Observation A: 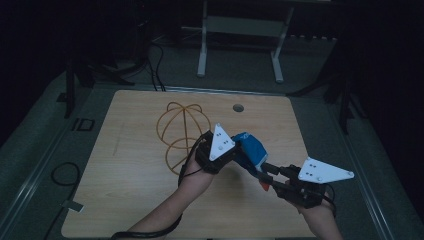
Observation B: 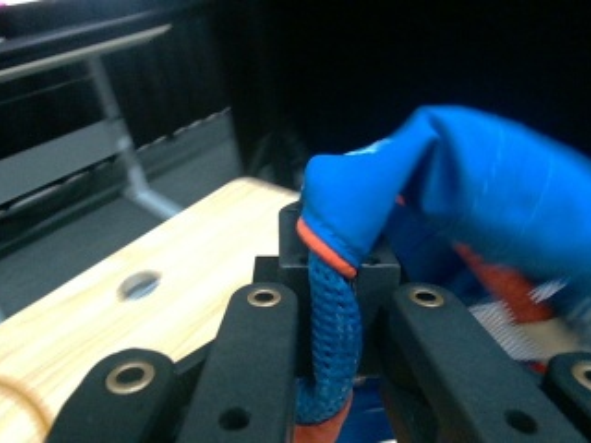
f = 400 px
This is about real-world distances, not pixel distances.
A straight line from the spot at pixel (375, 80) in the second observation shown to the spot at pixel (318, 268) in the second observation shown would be 128 centimetres long.
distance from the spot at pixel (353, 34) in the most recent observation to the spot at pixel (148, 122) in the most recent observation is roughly 147 centimetres
